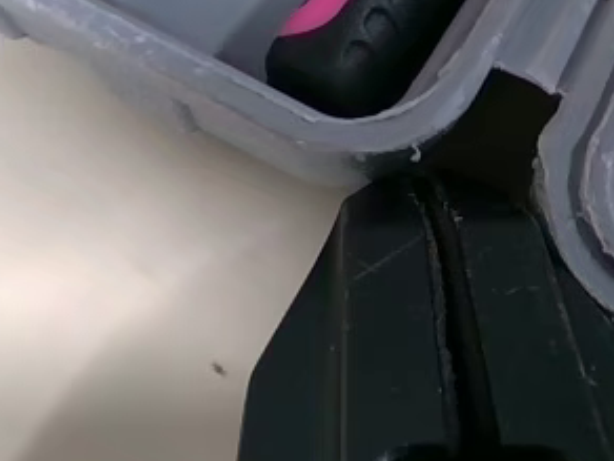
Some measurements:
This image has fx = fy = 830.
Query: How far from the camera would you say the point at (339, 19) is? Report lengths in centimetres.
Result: 8.4cm.
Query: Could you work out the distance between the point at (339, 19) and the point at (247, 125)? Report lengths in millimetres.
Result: 15mm.
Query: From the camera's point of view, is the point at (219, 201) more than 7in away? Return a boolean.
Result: False
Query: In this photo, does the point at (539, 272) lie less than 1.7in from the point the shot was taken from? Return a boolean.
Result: False
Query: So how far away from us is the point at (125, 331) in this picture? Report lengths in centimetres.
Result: 9.6cm.
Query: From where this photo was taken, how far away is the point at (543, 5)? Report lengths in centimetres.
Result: 7.9cm.
